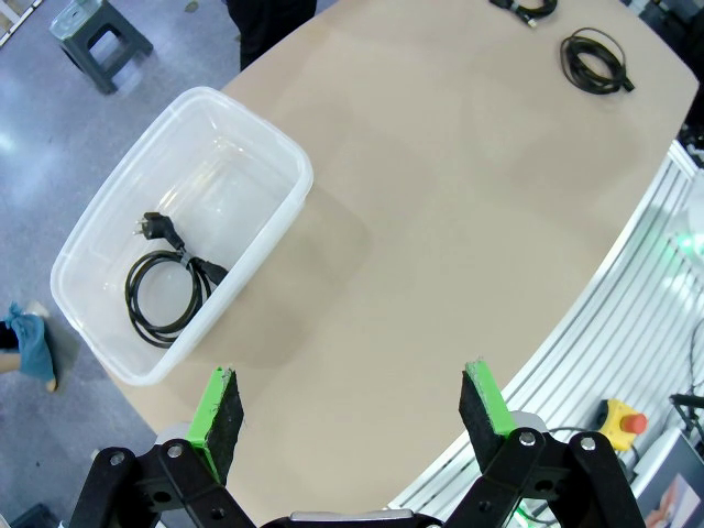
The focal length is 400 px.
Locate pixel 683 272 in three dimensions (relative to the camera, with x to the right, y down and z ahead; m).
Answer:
(0.722, 0.001, 0.648)

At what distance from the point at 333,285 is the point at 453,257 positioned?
0.532 feet

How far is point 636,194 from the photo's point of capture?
524 mm

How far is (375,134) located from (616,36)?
56.7 cm

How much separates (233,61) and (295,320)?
1.544 metres

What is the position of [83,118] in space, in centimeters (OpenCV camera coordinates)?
(-134.0, -76.9, 157.5)

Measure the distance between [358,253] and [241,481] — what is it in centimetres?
35.2

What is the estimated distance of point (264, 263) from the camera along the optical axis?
1.711ft

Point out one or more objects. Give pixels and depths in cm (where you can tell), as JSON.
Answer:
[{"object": "clear rectangular plastic tub", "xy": [275, 235]}, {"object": "beige round-edged table", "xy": [439, 220], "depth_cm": 52.3}, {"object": "round coil", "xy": [165, 289], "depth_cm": 50.5}]

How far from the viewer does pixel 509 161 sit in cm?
53.3

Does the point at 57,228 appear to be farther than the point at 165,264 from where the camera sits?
Yes

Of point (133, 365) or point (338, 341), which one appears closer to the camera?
point (133, 365)

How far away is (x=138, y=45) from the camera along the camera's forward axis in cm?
152.1

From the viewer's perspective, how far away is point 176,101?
42.9cm

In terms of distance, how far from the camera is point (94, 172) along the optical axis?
5.026 ft

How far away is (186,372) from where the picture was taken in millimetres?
504

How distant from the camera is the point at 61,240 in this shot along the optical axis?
4.899 feet

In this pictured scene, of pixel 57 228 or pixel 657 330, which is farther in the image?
pixel 57 228
